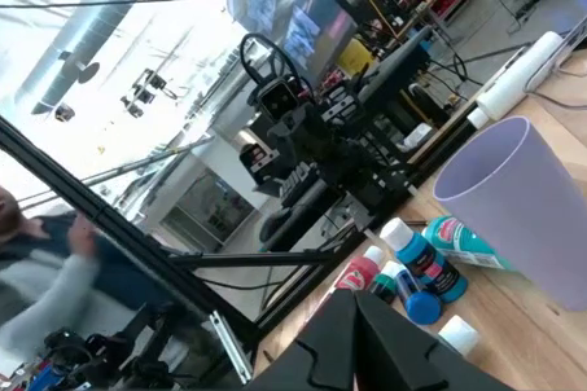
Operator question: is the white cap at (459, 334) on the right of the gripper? yes
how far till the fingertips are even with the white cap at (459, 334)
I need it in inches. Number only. 7.4
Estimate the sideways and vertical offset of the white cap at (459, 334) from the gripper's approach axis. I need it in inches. right by 4.1 / down by 5.3
